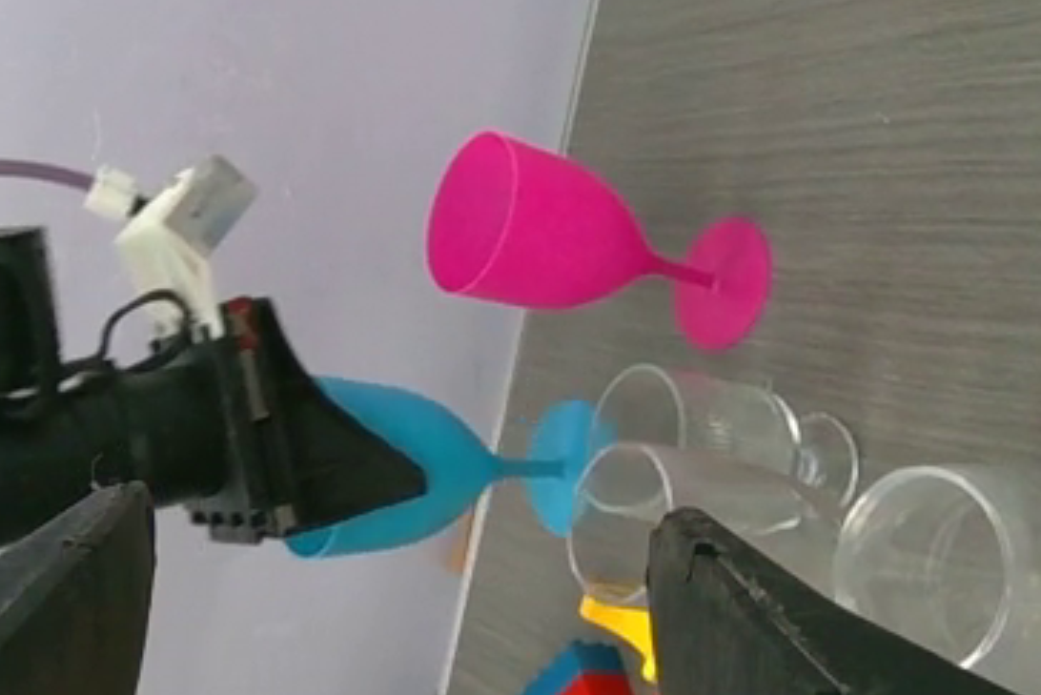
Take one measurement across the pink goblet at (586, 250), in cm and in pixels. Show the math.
Real span ≈ 18.3 cm
Endpoints: (436, 200), (759, 308)
Span in the image = √((759 − 436)² + (308 − 200)²) = 341 px
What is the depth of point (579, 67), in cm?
88.0
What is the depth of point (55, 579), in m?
0.11
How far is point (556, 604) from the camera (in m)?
0.77
